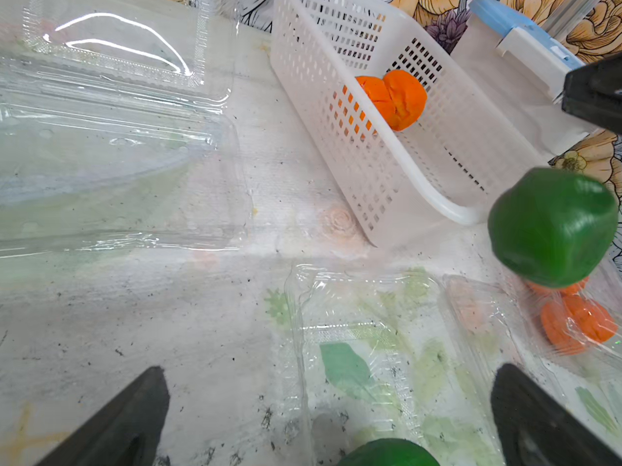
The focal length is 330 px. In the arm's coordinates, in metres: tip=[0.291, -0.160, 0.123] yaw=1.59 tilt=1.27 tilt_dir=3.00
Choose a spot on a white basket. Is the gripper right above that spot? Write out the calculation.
White basket: at (465, 165)
Going straight down, the gripper lands at: (229, 451)
Offset right in the image ≈ 0.253 m
Offset up in the image ≈ 0.319 m
Image right, in the arm's axes = (cos(yaw), sin(yaw)) = (cos(1.59), sin(1.59)) = (-0.019, 1.000)
Image up, in the arm's axes = (-sin(yaw), cos(yaw)) = (-1.000, -0.019)
Move = offset right * image right + offset up * image up = 0.253 * (-0.019, 1.000) + 0.319 * (-1.000, -0.019) = (-0.324, 0.247) m
Target = tip + move = (0.291, -0.160) + (-0.324, 0.247) = (-0.033, 0.087) m
Length of the move = sqrt((-0.324)^2 + 0.247^2) = 0.407 m
Lined up (within 0.02 m)? 0.407 >= 0.02, so no
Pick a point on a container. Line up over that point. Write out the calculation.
Container: at (389, 381)
Going straight down, the gripper lands at: (229, 451)
Offset right in the image ≈ 0.106 m
Offset up in the image ≈ 0.046 m
Image right, in the arm's axes = (cos(yaw), sin(yaw)) = (cos(1.59), sin(1.59)) = (-0.019, 1.000)
Image up, in the arm's axes = (-sin(yaw), cos(yaw)) = (-1.000, -0.019)
Move = offset right * image right + offset up * image up = 0.106 * (-0.019, 1.000) + 0.046 * (-1.000, -0.019) = (-0.048, 0.105) m
Target = tip + move = (0.291, -0.160) + (-0.048, 0.105) = (0.243, -0.055) m
Length of the move = sqrt((-0.048)^2 + 0.105^2) = 0.115 m
Lined up to begin with (within 0.02 m)? 0.115 >= 0.02, so no
